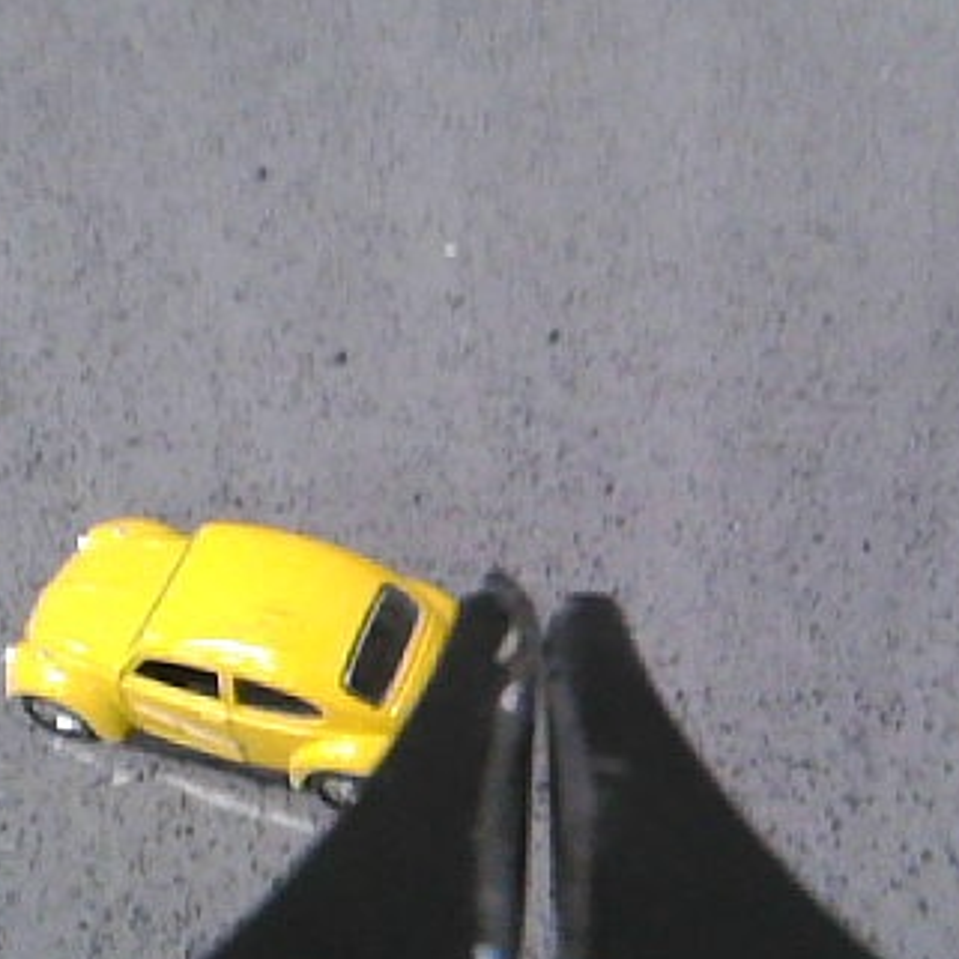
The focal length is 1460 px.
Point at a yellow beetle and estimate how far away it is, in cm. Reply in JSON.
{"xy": [249, 643], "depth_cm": 29.7}
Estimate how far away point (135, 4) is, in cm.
54.5
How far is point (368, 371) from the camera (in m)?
0.402
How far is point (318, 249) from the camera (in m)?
0.439
